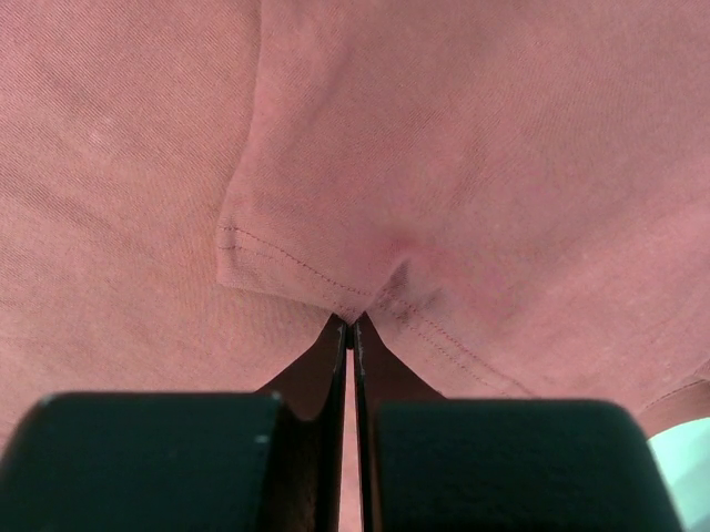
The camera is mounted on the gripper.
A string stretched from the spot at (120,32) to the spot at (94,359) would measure 0.105 m.
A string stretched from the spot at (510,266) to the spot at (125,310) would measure 0.133 m.
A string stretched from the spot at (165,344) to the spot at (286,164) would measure 0.077 m.
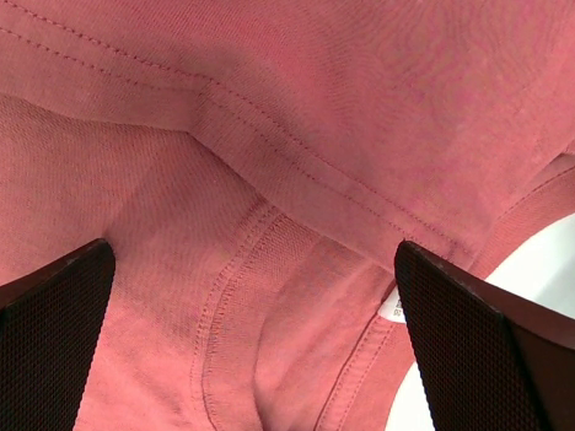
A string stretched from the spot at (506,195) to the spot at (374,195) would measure 0.053 m.
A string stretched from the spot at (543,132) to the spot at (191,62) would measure 0.122 m.
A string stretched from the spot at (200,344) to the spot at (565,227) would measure 0.149 m.
